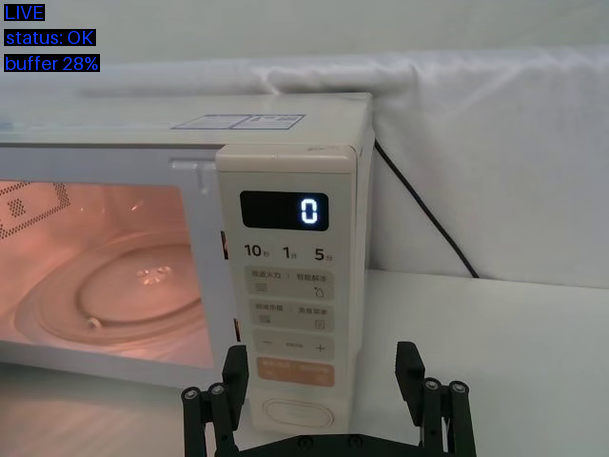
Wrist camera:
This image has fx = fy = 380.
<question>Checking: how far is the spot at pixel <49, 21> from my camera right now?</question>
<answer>Approximately 59.6 cm.</answer>
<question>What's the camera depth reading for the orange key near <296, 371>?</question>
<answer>Approximately 27.8 cm.</answer>
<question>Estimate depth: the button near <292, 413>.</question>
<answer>Approximately 29.9 cm.</answer>
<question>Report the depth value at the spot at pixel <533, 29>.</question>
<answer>Approximately 48.2 cm.</answer>
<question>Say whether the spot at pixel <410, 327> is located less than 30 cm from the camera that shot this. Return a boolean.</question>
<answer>False</answer>
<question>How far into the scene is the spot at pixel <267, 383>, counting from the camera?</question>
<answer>Approximately 28.9 cm.</answer>
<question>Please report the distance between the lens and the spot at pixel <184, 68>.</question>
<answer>Approximately 49.0 cm.</answer>
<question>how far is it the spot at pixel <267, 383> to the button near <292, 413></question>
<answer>Approximately 3.6 cm.</answer>
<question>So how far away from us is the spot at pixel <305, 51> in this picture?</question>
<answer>Approximately 54.2 cm.</answer>
